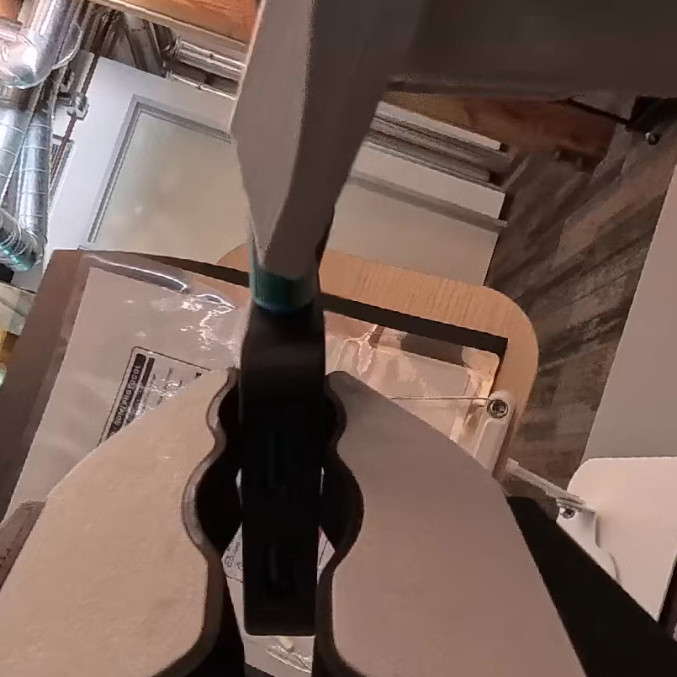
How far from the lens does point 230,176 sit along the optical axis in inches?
170.38

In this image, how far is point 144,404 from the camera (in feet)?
1.526

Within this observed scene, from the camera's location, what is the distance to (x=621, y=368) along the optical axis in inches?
23.23

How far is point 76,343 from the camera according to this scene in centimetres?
48.5

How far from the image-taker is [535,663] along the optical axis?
0.228 feet
